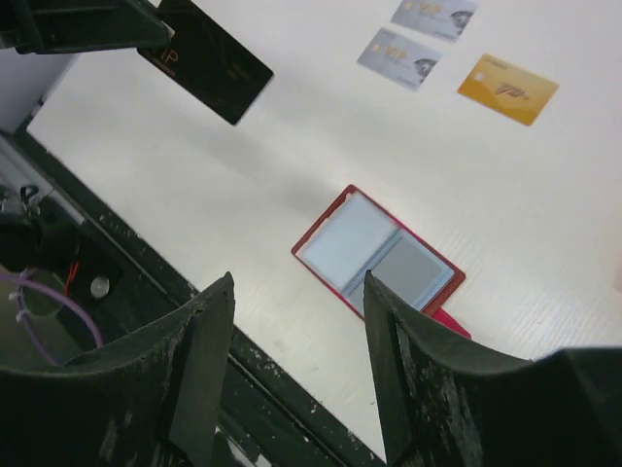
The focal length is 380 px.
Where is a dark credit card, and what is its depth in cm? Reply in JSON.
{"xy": [204, 58], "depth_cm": 26.5}
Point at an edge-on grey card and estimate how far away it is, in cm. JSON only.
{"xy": [402, 60], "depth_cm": 44.2}
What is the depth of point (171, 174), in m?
0.505
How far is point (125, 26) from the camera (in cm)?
24.7
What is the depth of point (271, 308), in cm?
42.9
